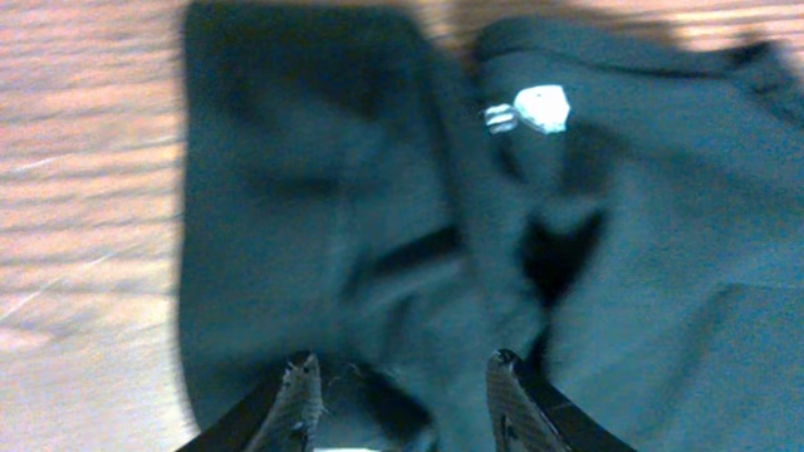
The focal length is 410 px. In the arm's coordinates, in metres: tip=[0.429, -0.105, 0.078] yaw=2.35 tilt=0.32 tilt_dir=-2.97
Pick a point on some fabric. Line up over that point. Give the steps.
Fabric: pixel (408, 242)
Going straight down, the gripper lands at: (367, 268)
Offset right in the picture: about 0.018 m
Offset up in the picture: about 0.011 m
Picture right, in the arm's axes = (cos(yaw), sin(yaw)) = (cos(2.35), sin(2.35)) = (-0.703, 0.711)
Picture up, in the arm's axes = (-sin(yaw), cos(yaw)) = (-0.711, -0.703)
Move = offset right * picture right + offset up * picture up = 0.018 * (-0.703, 0.711) + 0.011 * (-0.711, -0.703) = (-0.020, 0.005) m
New position = tip + move = (0.429, -0.105) + (-0.020, 0.005) = (0.409, -0.100) m
Distance to move = sqrt((-0.020)^2 + 0.005^2) = 0.021 m
Lined up before the move (within 0.02 m)? 0.021 >= 0.02, so no
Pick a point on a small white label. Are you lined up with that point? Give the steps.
Small white label: pixel (540, 102)
Going straight down, the gripper lands at: (367, 268)
Offset right in the picture: about 0.065 m
Offset up in the picture: about 0.069 m
Picture right, in the arm's axes = (cos(yaw), sin(yaw)) = (cos(2.35), sin(2.35)) = (-0.703, 0.711)
Picture up, in the arm's axes = (-sin(yaw), cos(yaw)) = (-0.711, -0.703)
Move = offset right * picture right + offset up * picture up = 0.065 * (-0.703, 0.711) + 0.069 * (-0.711, -0.703) = (-0.095, -0.002) m
New position = tip + move = (0.429, -0.105) + (-0.095, -0.002) = (0.334, -0.107) m
Distance to move = sqrt((-0.095)^2 + (-0.002)^2) = 0.095 m
Lined up (within 0.02 m)? 0.095 >= 0.02, so no
